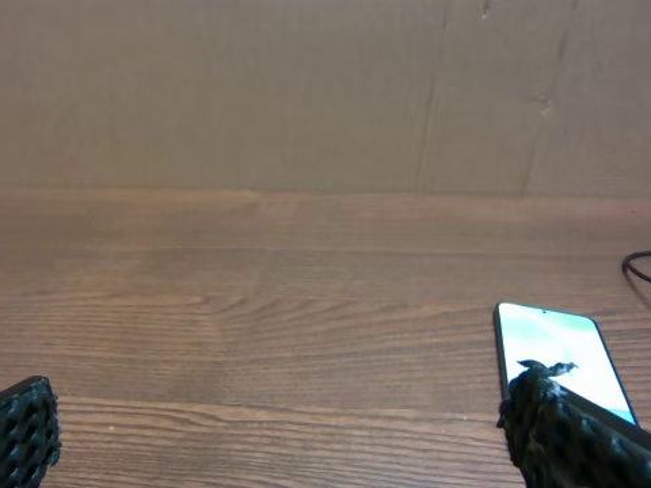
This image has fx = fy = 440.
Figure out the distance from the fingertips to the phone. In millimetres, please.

Approximately 335 mm.

